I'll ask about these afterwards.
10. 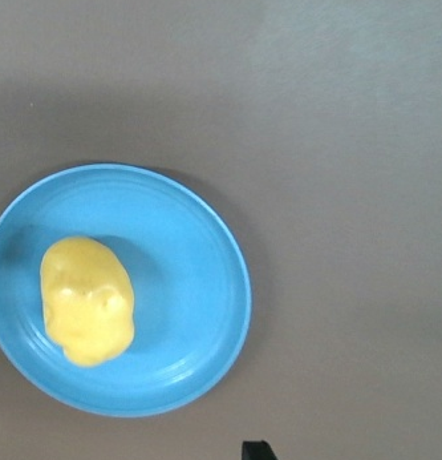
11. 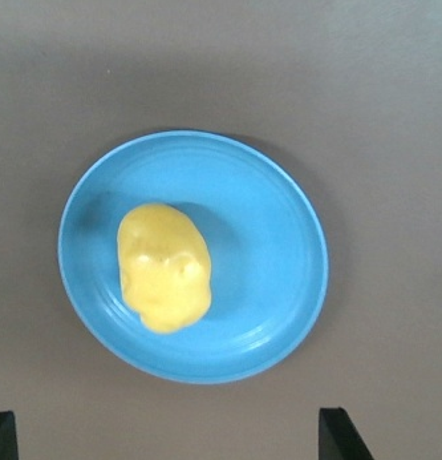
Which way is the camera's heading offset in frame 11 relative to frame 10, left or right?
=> left
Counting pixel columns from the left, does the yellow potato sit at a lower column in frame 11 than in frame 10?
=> no
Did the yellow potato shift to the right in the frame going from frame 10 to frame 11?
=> yes
